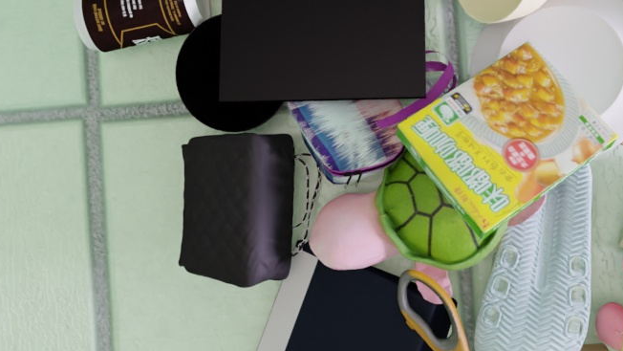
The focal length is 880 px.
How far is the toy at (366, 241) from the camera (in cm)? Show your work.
Edges: (321, 208), (531, 215)
Actual size ~ 21.0 cm
Size in pixels = sqrt((531 - 321)**2 + (215 - 208)**2) = 210 px
Distance = focal length * actual size / size in pixels = 880 * 21.0 / 210 = 88.0 cm
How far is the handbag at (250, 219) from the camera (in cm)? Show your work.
Edges: (249, 132), (249, 287)
Actual size ~ 16.2 cm
Size in pixels = 287 - 132 = 155 px
Distance = focal length * actual size / size in pixels = 880 * 16.2 / 155 = 92.0 cm
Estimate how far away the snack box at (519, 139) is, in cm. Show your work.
Edges: (435, 184), (570, 86)
Actual size ~ 15.9 cm
Size in pixels = sqrt((570 - 435)**2 + (184 - 86)**2) = 167 px
Distance = focal length * actual size / size in pixels = 880 * 15.9 / 167 = 83.8 cm
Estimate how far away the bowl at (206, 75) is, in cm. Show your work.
Edges: (186, 37), (253, 129)
Actual size ~ 12.1 cm
Size in pixels = sqrt((253 - 186)**2 + (129 - 37)**2) = 114 px
Distance = focal length * actual size / size in pixels = 880 * 12.1 / 114 = 93.4 cm
